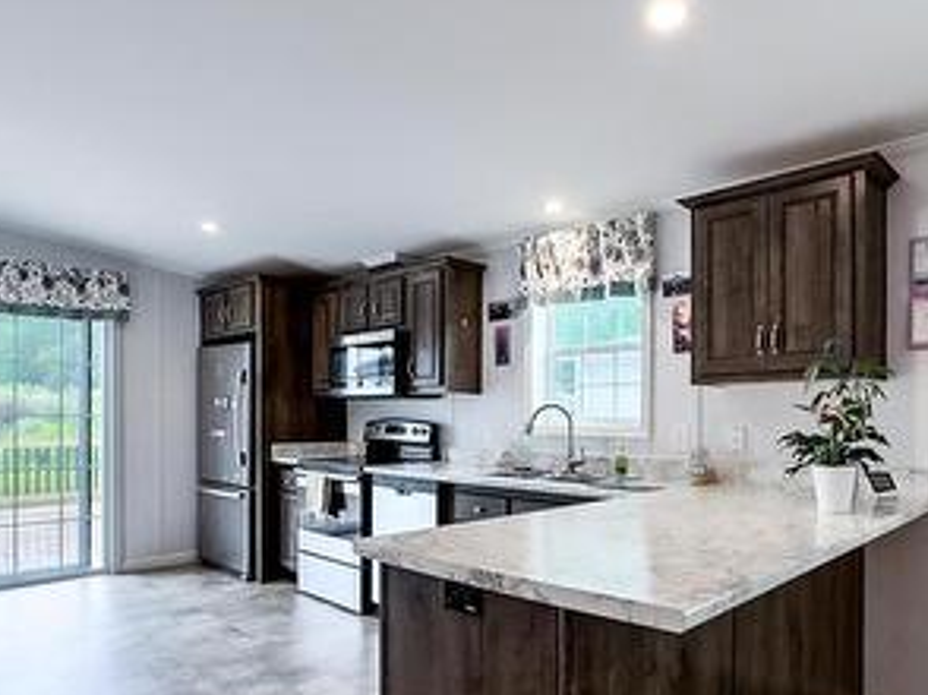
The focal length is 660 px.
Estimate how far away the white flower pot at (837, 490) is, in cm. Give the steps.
Endpoints: (812, 490), (859, 490)
Actual size ~ 15.5 cm
Size in the image = 859 - 812 = 47 px
Distance from the camera = focal length * actual size / size in the image = 660 * 15.5 / 47 = 217.7 cm
